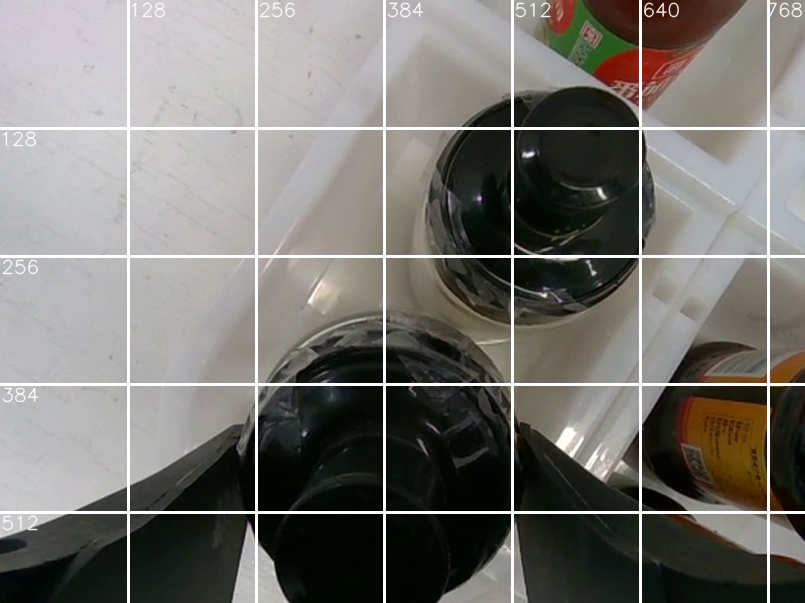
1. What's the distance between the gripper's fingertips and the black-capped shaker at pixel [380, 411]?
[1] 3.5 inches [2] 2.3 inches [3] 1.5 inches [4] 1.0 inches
3
